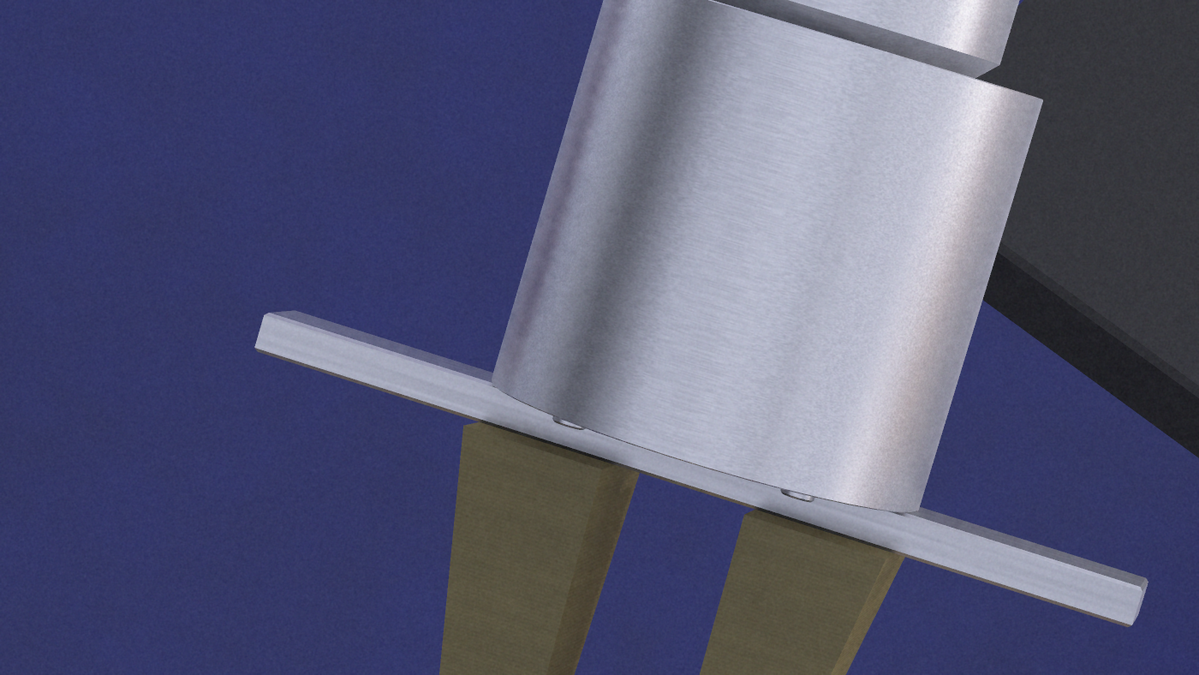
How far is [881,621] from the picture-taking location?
2105 mm

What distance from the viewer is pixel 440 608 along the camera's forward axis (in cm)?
209.1

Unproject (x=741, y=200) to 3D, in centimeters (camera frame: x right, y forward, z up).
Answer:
(1.9, 57.7, 1.9)

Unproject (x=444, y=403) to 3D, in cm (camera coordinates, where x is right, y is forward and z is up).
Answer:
(-2.3, 61.0, -1.0)

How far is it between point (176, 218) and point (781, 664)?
5.331 ft

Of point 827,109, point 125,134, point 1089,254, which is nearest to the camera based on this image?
point 827,109

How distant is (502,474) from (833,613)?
5.1 cm

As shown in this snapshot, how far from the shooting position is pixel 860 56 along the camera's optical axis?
0.575 metres

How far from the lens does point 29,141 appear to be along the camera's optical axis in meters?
2.215

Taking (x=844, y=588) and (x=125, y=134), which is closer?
(x=844, y=588)

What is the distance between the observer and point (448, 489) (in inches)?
83.71

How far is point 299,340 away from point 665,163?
67 mm

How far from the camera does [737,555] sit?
0.593 meters

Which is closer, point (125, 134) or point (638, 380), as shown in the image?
point (638, 380)

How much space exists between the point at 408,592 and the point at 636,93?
4.989ft

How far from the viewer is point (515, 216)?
7.259 feet

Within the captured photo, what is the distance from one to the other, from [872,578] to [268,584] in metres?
1.518

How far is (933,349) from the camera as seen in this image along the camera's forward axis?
1.938 feet

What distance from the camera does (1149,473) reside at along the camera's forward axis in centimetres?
215.9

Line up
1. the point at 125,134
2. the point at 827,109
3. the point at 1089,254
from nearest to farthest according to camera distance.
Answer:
the point at 827,109 → the point at 1089,254 → the point at 125,134

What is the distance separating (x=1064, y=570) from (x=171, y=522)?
5.045 ft

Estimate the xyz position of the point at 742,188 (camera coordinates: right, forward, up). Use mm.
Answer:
(20, 577, 20)
